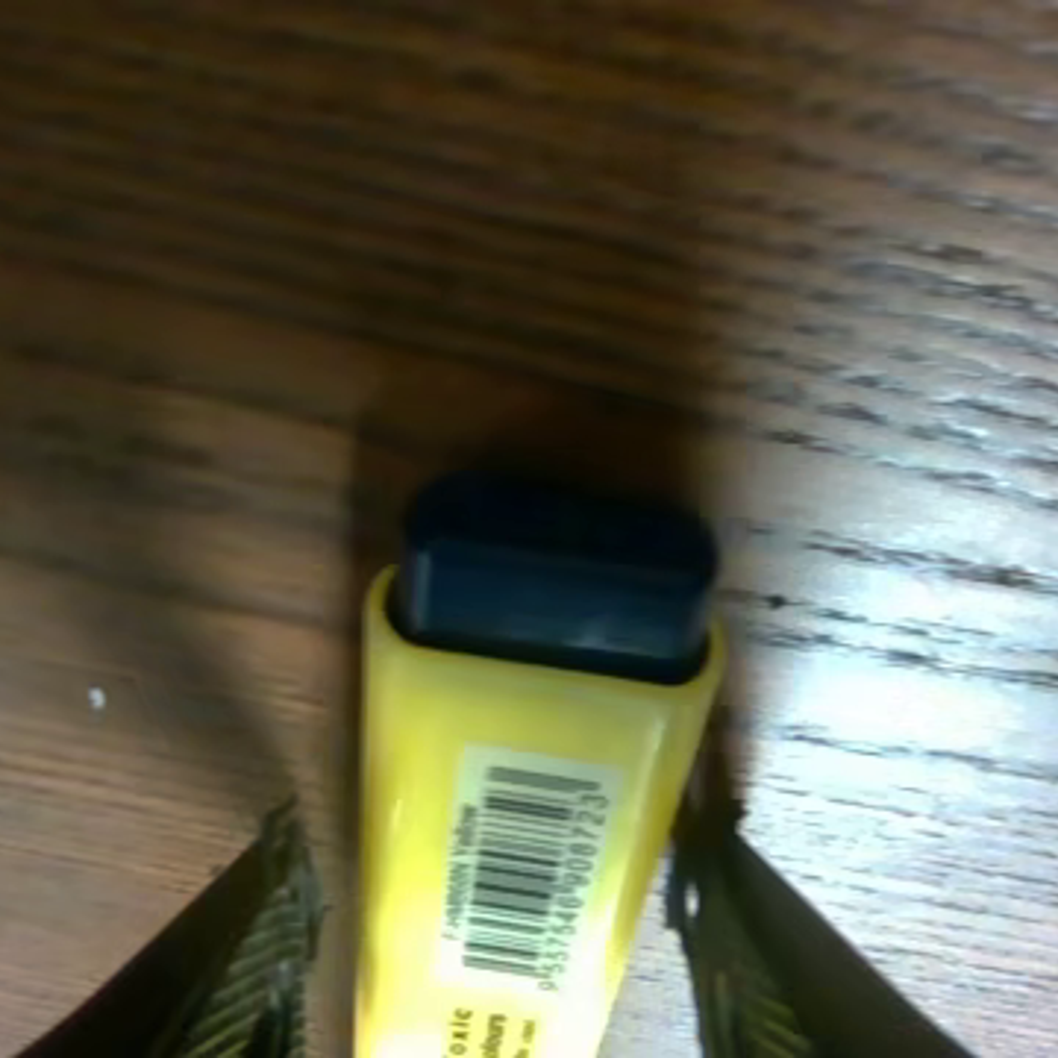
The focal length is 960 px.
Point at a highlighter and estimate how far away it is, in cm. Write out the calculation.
Location: (542, 633)
Opposite edges: (361, 764), (685, 771)
Span in pixels = √((685 - 361)² + (771 - 764)²) = 324 px
True span ≈ 2.6 cm
Depth = focal length × true span / span in pixels = 960 × 2.6 / 324 = 7.7 cm
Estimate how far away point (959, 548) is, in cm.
7.3
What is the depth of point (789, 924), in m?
0.07
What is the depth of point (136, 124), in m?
0.06
